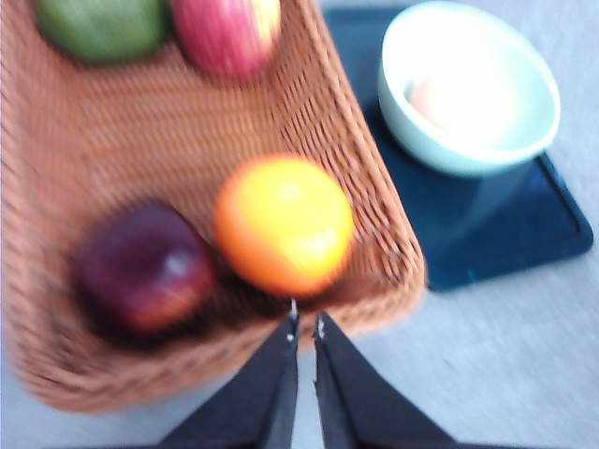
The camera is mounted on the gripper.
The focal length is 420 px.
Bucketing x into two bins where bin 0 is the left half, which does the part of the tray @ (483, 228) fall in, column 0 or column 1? Column 1.
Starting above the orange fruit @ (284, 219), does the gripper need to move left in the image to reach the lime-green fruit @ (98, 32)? Yes.
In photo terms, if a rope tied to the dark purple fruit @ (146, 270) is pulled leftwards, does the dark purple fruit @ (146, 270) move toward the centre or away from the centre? Away from the centre.
